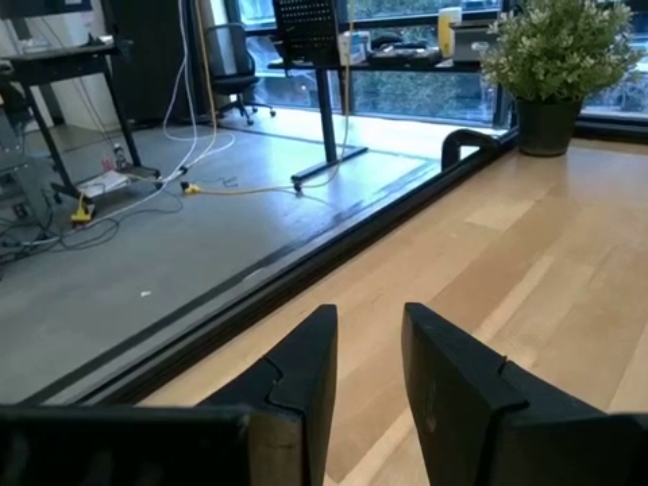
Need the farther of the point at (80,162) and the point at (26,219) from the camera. The point at (80,162).
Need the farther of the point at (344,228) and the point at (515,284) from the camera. The point at (344,228).
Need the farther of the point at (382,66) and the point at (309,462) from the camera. The point at (382,66).
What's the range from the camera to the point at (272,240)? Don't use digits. Two hundred twenty-two centimetres.
